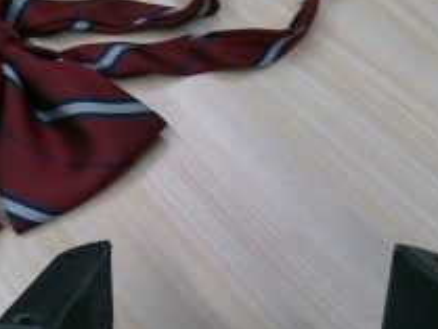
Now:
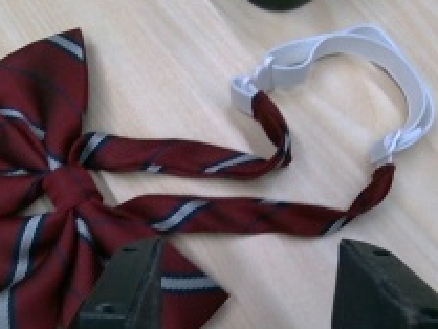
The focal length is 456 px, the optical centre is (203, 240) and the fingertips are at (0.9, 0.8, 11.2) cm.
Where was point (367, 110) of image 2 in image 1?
out of view
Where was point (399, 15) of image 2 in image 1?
out of view
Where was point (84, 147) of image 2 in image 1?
[9, 7]
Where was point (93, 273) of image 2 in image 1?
[24, 113]
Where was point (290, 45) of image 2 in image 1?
out of view
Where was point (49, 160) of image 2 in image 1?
out of view
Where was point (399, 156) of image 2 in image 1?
out of view
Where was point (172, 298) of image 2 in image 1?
[106, 124]
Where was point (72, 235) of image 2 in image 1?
out of view
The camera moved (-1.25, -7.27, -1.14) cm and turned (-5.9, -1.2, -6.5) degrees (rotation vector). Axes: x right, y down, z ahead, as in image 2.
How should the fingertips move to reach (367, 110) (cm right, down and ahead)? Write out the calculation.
Match in image 1: out of view, so can't triangulate
Estimated depth ≈ 17.9 cm
Right of the camera = (x − centre x) × depth / focal length = (367 − 203) × 17.9 / 456 = 6.4 cm
Down from the camera = (y − centre y) × depth / focal length = (110 − 240) × 17.9 / 456 = -5.1 cm
From the fingertips = (right, down, depth) − fingertips = (6.4, -5.1, 17.9) − (0.9, 0.8, 11.2) = (5.5, -5.9, 6.7) cm
Would the fingertips close on that exact spot? no
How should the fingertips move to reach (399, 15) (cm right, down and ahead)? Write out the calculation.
Match in image 1: out of view, so can't triangulate
Estimated depth ≈ 18.8 cm
Right of the camera = (x − centre x) × depth / focal length = (399 − 203) × 18.8 / 456 = 8.1 cm
Down from the camera = (y − centre y) × depth / focal length = (15 − 240) × 18.8 / 456 = -9.3 cm
From the fingertips = (right, down, depth) − fingertips = (8.1, -9.3, 18.8) − (0.9, 0.8, 11.2) = (7.2, -10.1, 7.6) cm
Would the fingertips close on that exact spot? no
